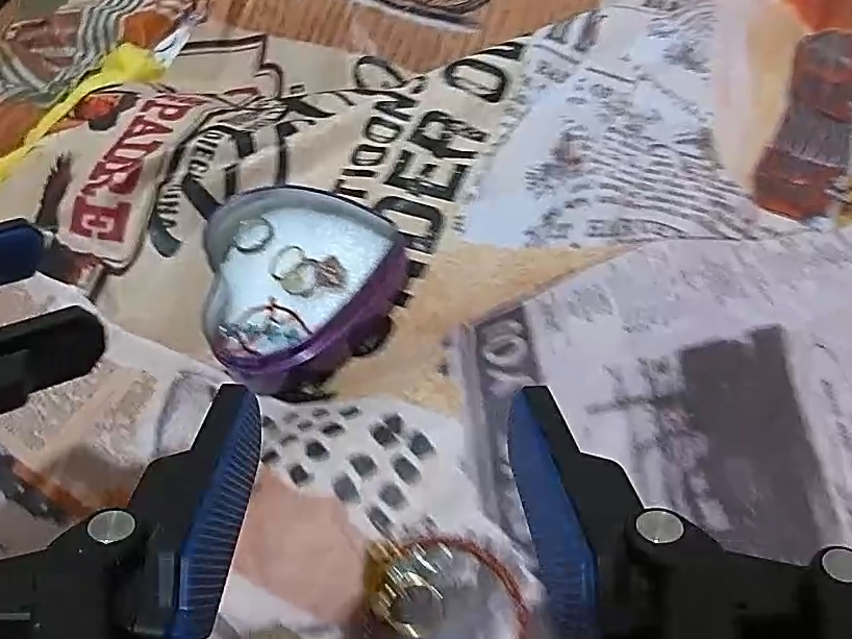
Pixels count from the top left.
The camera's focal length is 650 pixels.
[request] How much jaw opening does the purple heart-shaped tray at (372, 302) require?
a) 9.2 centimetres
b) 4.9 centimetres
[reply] a) 9.2 centimetres
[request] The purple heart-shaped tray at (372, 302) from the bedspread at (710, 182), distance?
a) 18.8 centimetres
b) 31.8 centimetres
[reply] a) 18.8 centimetres
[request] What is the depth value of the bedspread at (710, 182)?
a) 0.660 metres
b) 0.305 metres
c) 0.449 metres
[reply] b) 0.305 metres
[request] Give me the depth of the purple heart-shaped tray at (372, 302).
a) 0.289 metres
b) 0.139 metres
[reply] a) 0.289 metres
